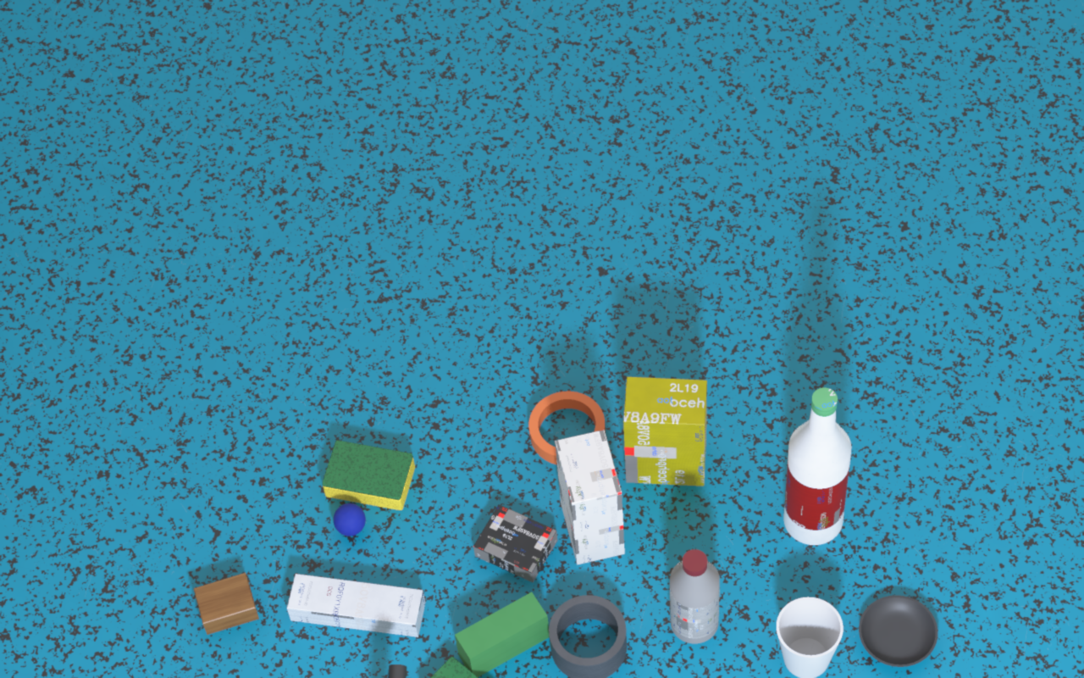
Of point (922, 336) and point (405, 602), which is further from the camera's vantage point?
point (922, 336)

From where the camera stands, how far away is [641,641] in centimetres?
298.4

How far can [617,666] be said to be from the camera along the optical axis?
2959 millimetres

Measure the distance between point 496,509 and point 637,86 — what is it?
2.403 ft

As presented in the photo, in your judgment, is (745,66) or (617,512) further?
(745,66)

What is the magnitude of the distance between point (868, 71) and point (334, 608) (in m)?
1.129

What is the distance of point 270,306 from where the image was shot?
3.283 meters

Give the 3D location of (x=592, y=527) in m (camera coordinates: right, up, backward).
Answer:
(0.063, -0.235, -2.970)

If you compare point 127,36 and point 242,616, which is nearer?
point 242,616

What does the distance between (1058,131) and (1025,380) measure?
16.54 inches

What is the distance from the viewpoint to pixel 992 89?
3419 millimetres

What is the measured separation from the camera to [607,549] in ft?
9.939

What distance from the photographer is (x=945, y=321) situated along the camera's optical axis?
3.213m

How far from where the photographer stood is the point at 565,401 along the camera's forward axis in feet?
10.353

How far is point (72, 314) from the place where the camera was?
329.3 centimetres

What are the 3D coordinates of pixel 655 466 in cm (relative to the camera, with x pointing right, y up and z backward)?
(14.7, -16.4, -306.3)

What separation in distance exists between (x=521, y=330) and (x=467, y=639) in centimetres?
49.5
